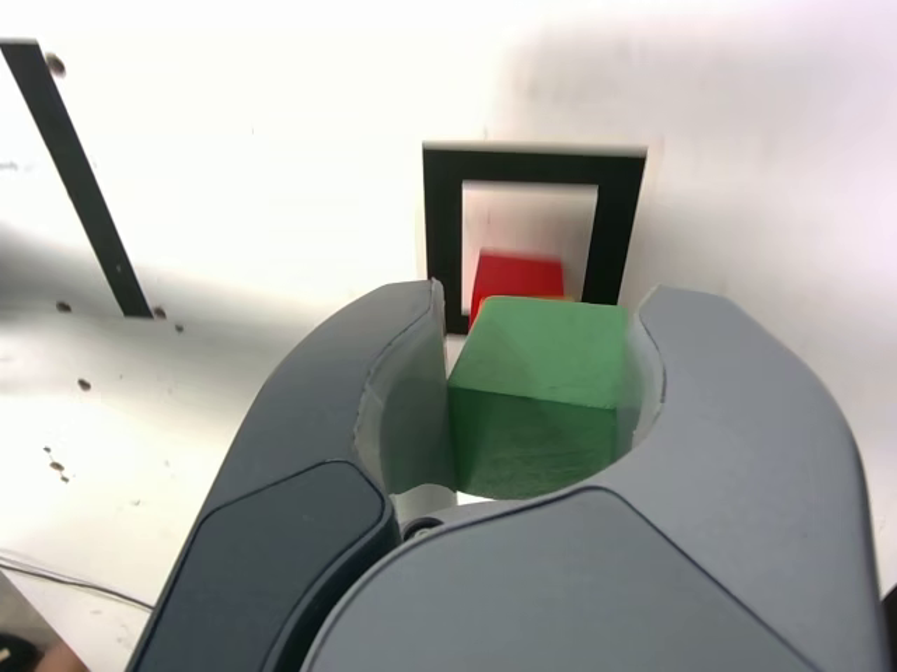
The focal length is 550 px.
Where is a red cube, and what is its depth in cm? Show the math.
Pixel: (517, 273)
Edges: (472, 287), (561, 298)
Apparent size = √((561 - 472)² + (298 - 287)²) = 90 px
Real size ≈ 4.0 cm
Depth = focal length · real size / apparent size = 550 · 4.0 / 90 = 24.4 cm
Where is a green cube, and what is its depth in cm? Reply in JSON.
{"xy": [540, 399], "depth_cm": 11.1}
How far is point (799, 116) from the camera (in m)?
0.215
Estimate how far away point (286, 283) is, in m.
0.299
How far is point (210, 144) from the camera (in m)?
0.257
